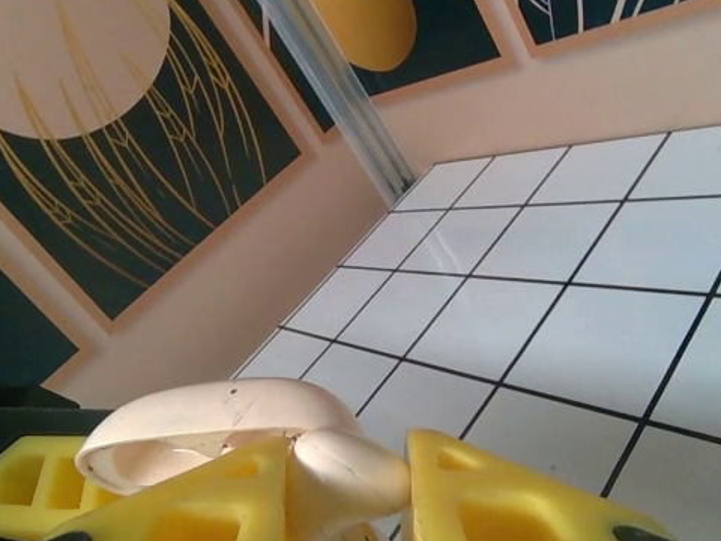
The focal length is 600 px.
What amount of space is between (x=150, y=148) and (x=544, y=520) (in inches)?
25.43

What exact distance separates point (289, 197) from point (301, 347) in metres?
0.23

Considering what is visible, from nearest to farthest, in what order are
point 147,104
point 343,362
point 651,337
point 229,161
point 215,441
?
point 215,441, point 651,337, point 343,362, point 147,104, point 229,161

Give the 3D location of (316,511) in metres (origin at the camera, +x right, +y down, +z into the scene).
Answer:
(-0.006, 0.033, 0.083)

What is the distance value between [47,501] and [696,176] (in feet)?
1.61

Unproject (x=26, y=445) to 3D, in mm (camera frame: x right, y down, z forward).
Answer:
(-73, 38, 126)

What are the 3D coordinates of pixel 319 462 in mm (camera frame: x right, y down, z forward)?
(-6, 26, 82)

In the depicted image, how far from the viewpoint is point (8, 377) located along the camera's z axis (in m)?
0.57

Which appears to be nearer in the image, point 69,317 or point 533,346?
point 533,346

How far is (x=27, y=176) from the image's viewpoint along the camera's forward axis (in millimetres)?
569

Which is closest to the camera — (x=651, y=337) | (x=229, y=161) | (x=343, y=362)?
(x=651, y=337)

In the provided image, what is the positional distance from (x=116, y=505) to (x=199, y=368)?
0.64 meters

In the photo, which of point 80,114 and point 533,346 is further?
point 80,114

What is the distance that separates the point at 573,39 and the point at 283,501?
21.96 inches

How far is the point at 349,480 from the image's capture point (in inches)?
3.17

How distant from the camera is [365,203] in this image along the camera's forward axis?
32.14 inches

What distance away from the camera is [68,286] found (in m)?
0.60

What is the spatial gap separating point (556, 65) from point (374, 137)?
11.21 inches

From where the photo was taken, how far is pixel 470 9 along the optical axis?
58.2 cm

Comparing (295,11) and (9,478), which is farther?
(295,11)

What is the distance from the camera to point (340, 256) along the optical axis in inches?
31.30

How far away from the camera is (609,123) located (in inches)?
22.58

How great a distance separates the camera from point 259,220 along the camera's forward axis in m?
0.72
